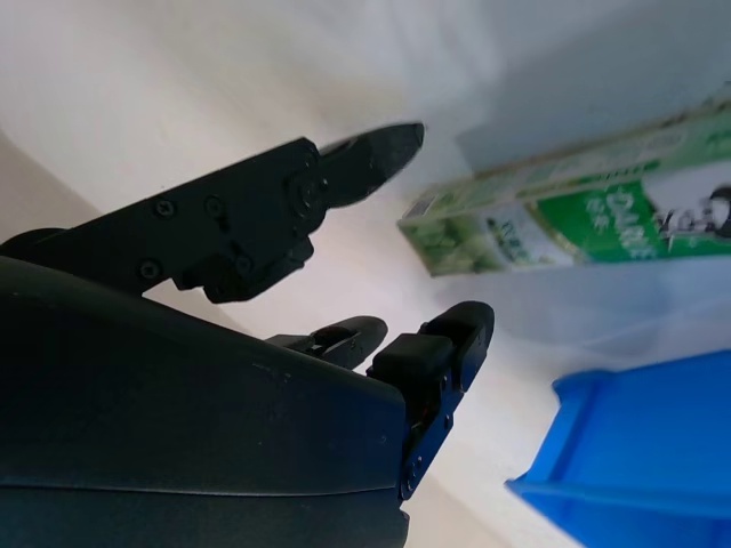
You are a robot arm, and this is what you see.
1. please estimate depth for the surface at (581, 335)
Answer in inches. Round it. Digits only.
9
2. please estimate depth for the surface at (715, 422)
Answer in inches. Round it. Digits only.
6
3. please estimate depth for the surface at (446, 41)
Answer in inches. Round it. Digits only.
6
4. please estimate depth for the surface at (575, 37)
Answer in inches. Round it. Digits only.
5
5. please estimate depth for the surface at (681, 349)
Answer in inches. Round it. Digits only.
7
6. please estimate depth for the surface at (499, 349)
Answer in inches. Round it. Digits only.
11
